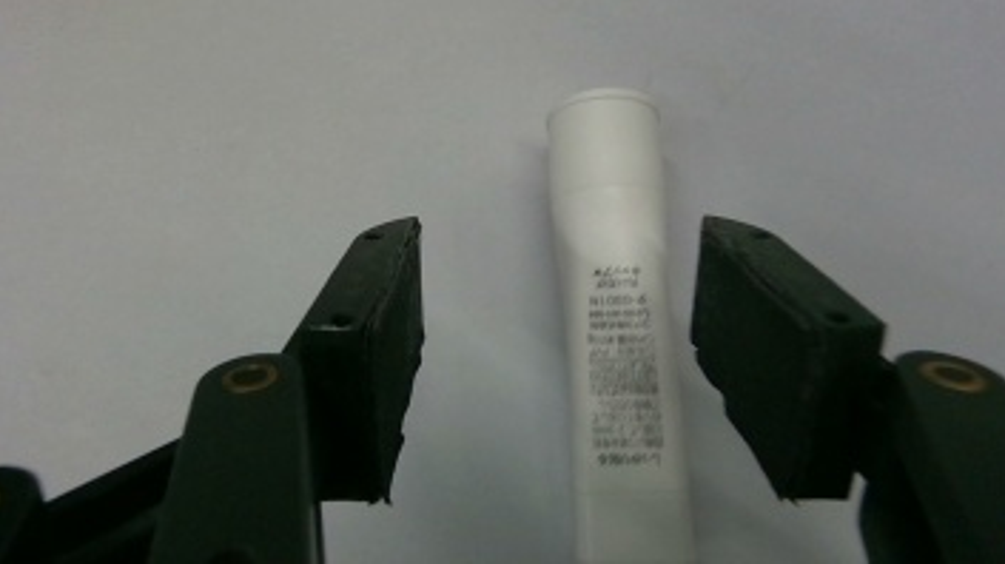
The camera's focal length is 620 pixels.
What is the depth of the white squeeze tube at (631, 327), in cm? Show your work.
Physical span ~ 1.9 cm
Edges: (568, 333), (667, 325)
Span in the image = sqrt((667 - 568)**2 + (333 - 325)**2) = 99 px
Distance from the camera = focal length * physical span / span in the image = 620 * 1.9 / 99 = 11.9 cm
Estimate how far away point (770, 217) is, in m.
0.138
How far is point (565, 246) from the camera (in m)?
0.125
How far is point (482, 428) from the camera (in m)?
0.129
